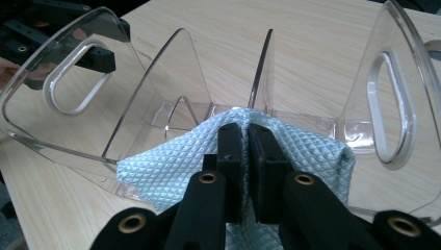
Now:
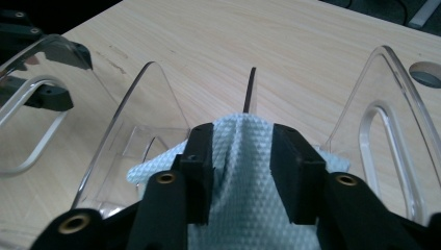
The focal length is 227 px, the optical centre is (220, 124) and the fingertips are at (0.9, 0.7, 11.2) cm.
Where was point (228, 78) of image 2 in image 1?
[246, 61]
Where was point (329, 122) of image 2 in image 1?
[343, 94]
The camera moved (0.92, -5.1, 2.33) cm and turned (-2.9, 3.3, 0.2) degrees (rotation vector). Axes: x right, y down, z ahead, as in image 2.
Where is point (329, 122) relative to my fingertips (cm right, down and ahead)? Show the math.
Match in image 1: (343, 94)
Lens distortion: small
Corrected for the turn = (343, 94) rotated by (2.9, -3.3, -0.2) degrees = (327, 83)
Parallax in y = 83 - 122 = -39 px
Pixels from centre = 83 - 124 = -41 px
Depth = (focal length * move down - pixels from centre * move ahead) / parallax = (227 * (-5.1) - (-41) * 2.33) / (-39) = (-1157.7 - (-95.53)) / (-39) = -1062.17 / (-39) = 27.2 cm
Right of the camera = (x - centre x) * depth / focal length = (329 - 220) * 27.2 / 227 = 13.1 cm
Down from the camera = (y - centre y) * depth / focal length = (122 - 124) * 27.2 / 227 = -0.2 cm
Offset = (right, down, depth) - fingertips = (13.1, -0.2, 27.2) - (0.9, 0.7, 11.2) = (12.2, -0.9, 16.0) cm
Between the fingers? no
